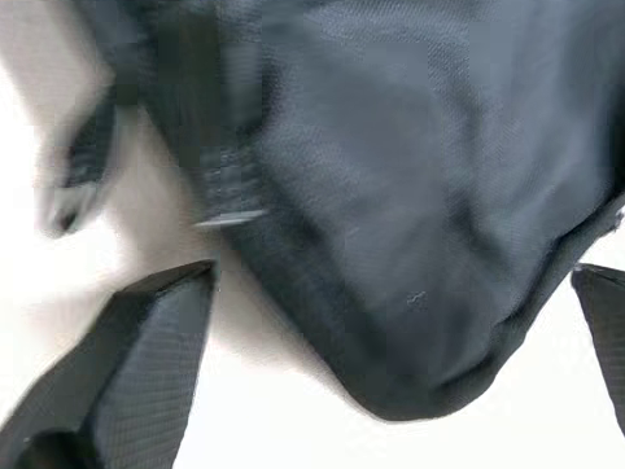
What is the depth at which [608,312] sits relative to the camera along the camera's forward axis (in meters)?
0.088

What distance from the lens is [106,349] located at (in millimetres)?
68

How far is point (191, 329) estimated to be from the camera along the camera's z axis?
0.090 meters

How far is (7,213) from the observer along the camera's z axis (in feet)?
0.302

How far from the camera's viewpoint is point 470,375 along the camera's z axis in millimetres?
148

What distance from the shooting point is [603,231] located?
183mm

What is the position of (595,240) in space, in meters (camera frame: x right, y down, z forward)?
(0.098, 0.002, 0.171)

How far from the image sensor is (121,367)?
67 mm

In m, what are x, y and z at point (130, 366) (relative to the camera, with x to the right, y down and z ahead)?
(-0.024, 0.017, 0.068)

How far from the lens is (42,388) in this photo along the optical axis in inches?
2.53

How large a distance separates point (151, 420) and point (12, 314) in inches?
1.52

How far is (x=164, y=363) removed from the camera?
0.255ft

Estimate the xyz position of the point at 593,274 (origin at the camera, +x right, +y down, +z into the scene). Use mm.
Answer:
(53, 7, 93)

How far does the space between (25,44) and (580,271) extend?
4.35 inches
